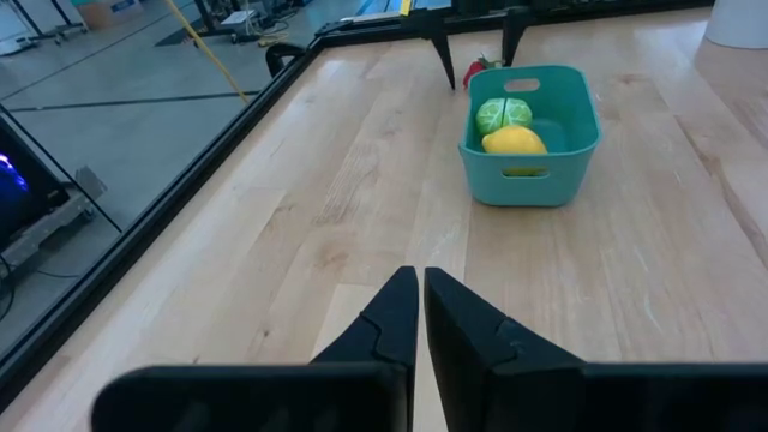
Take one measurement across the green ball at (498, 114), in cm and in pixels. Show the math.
Real size ≈ 5.0 cm
Opposite edges: (476, 119), (529, 109)
Size in the image = √((529 - 476)² + (119 - 109)²) = 54 px
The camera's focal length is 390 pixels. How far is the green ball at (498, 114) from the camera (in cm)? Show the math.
Distance from the camera = focal length × real size / size in the image = 390 × 5.0 / 54 = 36.1 cm
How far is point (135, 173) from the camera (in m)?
2.430
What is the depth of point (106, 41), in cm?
505.6
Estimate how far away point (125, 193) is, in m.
2.256
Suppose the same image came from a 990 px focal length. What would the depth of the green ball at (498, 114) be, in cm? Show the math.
Distance from the camera = focal length × real size / size in the image = 990 × 5.0 / 54 = 91.7 cm
